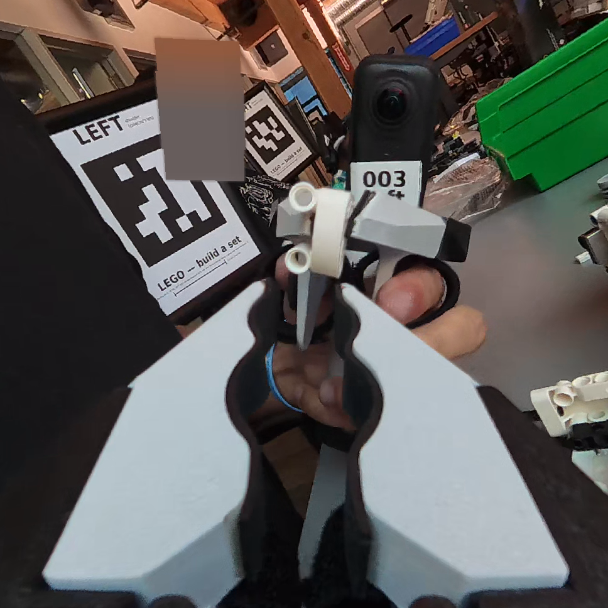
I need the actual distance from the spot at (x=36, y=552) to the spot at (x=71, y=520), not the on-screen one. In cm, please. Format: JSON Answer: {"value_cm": 0.6}
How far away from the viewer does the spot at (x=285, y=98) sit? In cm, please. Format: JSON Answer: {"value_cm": 508.8}
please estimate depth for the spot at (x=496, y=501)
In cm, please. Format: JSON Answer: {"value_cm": 7.0}
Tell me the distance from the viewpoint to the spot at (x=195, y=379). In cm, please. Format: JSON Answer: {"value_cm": 9.6}
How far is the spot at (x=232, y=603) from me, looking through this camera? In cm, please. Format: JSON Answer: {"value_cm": 19.7}
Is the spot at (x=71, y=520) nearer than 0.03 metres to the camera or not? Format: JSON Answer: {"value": false}
